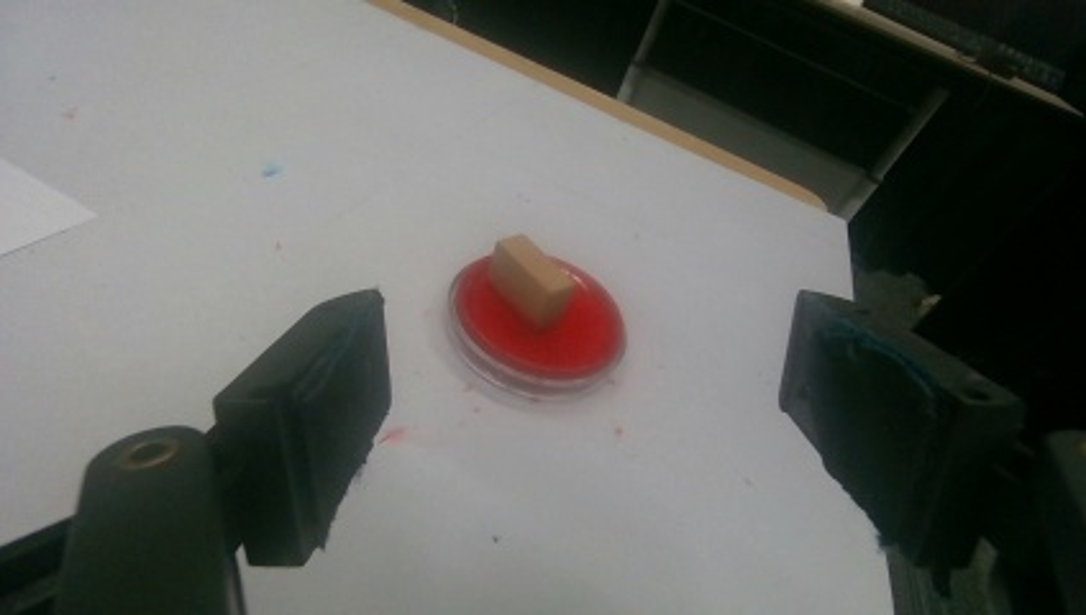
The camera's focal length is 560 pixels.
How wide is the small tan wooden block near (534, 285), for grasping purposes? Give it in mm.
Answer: About 24 millimeters
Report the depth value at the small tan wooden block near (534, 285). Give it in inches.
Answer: About 9 inches
